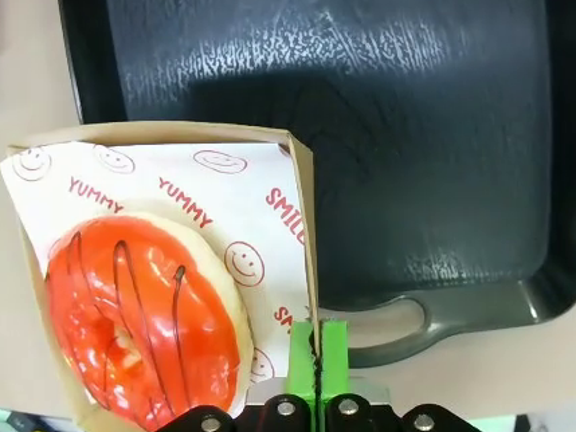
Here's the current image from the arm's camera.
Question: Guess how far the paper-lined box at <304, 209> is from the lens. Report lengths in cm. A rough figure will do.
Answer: 15 cm

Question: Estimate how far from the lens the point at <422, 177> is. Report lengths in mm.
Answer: 274 mm

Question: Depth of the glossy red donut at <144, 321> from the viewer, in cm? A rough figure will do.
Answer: 15 cm

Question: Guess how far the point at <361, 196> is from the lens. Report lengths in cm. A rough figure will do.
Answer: 28 cm

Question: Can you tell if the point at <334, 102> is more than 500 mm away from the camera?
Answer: no

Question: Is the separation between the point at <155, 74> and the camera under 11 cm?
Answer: no

